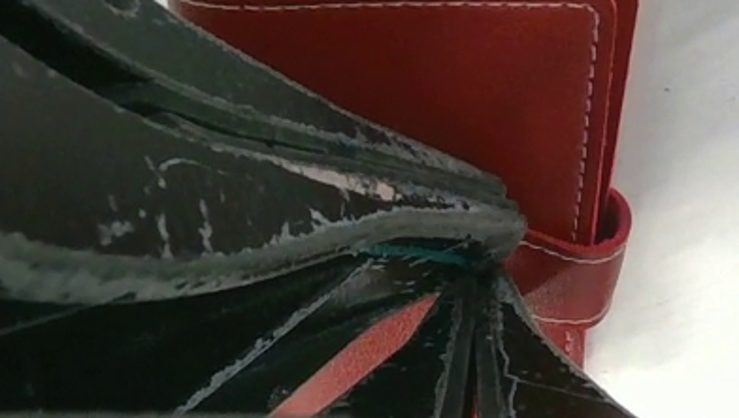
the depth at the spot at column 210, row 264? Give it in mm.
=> 76 mm
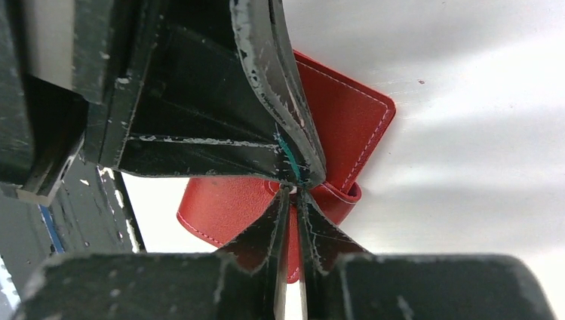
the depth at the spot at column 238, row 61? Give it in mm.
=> 80 mm
